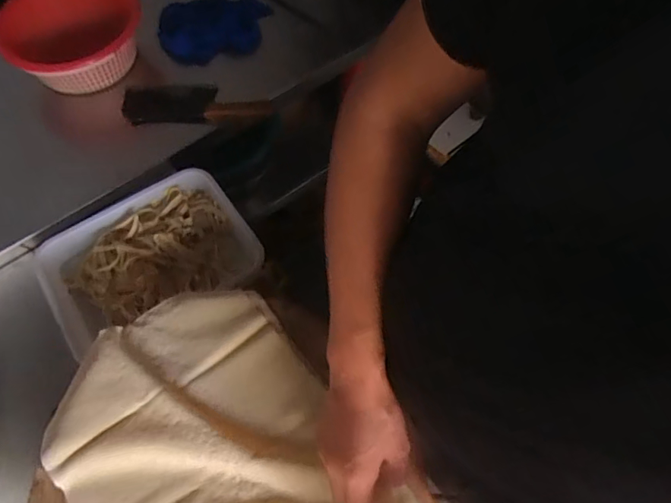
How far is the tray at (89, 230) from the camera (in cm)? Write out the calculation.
Edge pixels: (48, 304), (239, 214)
Physical span ~ 32.2 cm
Span in pixels = sqrt((239 - 48)**2 + (304 - 214)**2) = 211 px
Focal length ~ 480 px
Depth = focal length * physical span / span in pixels = 480 * 32.2 / 211 = 73.3 cm
